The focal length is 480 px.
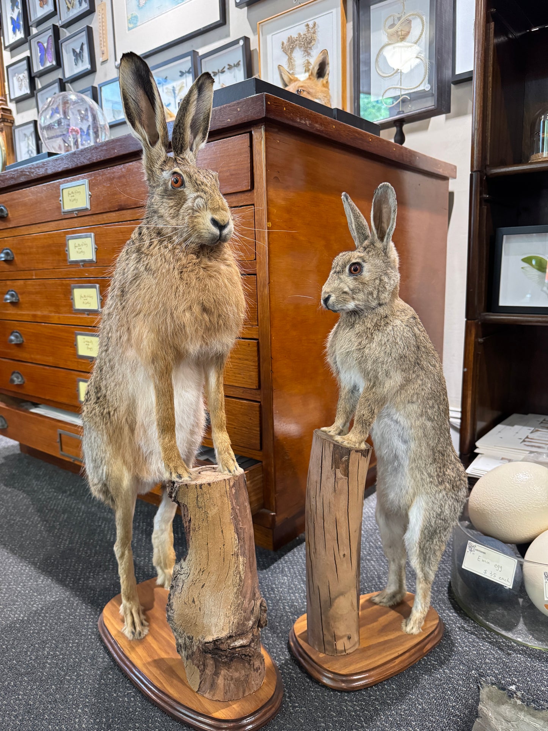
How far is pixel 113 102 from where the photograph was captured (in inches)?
89.1

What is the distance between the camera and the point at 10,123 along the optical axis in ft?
8.16

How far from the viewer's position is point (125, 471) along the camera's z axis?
2.51 ft

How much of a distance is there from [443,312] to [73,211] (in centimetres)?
112

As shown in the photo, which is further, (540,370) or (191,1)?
(191,1)

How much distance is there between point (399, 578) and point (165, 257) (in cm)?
71

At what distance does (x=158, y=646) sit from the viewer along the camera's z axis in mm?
813

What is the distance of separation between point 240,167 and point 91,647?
93cm

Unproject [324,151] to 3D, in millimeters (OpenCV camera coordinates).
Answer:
(108, -457, 1034)

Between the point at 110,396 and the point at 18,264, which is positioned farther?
the point at 18,264

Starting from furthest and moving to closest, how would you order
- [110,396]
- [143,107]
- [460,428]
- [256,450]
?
[460,428] > [256,450] > [110,396] > [143,107]

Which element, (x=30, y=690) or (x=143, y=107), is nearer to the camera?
(x=143, y=107)

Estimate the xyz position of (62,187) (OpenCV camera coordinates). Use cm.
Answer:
(-54, -45, 124)

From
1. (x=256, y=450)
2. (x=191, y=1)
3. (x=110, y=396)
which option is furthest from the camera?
(x=191, y=1)

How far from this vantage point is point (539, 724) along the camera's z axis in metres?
0.65

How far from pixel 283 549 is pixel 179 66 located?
1.85 m

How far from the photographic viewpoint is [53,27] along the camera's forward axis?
243cm

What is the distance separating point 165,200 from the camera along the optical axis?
0.64 metres

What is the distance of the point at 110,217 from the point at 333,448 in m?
0.80

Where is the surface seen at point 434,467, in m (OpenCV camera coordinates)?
(0.26, 0.17, 0.79)

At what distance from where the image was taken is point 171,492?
0.67 metres

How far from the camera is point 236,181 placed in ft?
3.08

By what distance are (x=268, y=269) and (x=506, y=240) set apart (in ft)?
2.18
